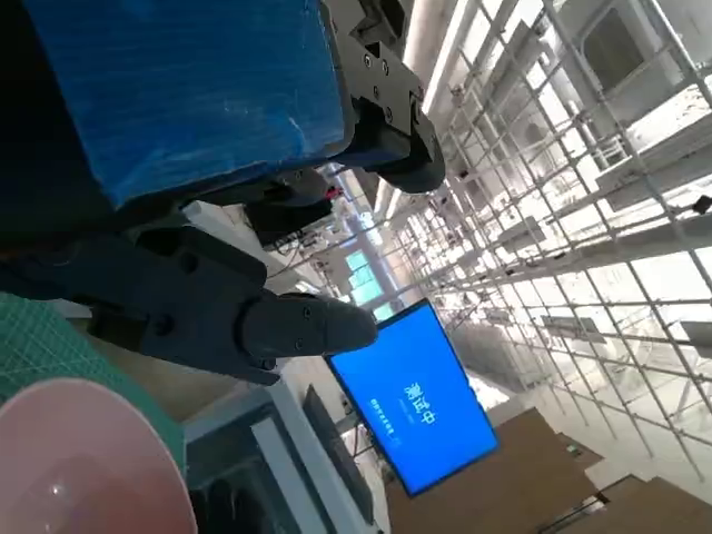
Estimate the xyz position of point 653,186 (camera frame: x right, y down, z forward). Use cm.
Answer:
(206.0, -57.5, 297.7)

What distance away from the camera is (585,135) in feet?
11.081

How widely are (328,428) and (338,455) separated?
0.079 meters

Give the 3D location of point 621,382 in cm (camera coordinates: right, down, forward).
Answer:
(269.4, 113.5, 436.9)

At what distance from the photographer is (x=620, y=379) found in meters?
4.353

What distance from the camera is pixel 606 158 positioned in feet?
10.881

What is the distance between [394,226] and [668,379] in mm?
3301

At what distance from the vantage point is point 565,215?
4013 millimetres

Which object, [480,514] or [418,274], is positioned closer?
[480,514]

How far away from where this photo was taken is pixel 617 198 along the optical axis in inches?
134.31

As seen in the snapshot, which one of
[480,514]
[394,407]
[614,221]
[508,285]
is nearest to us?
[394,407]

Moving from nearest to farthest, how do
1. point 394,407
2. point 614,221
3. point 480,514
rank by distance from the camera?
1. point 394,407
2. point 480,514
3. point 614,221

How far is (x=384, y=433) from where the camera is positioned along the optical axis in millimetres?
1247

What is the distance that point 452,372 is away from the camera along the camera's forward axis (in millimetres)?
1271

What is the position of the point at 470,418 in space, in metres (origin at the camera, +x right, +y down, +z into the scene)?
(0.339, 0.438, 1.278)

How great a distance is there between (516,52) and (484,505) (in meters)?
3.548

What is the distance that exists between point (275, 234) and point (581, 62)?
8.391 ft

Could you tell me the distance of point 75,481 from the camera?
1.071ft

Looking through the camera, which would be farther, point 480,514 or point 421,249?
point 421,249

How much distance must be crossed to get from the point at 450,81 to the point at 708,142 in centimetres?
297.5

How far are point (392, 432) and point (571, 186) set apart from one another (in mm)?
3414

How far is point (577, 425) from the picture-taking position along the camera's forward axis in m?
4.951

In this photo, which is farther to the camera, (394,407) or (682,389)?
(682,389)
